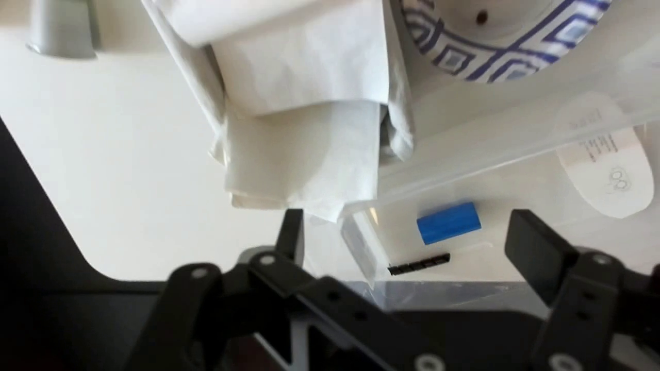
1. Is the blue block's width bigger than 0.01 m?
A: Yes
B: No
A
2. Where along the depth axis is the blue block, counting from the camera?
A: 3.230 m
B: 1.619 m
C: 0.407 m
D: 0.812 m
C
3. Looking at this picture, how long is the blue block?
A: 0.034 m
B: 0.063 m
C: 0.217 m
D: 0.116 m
B
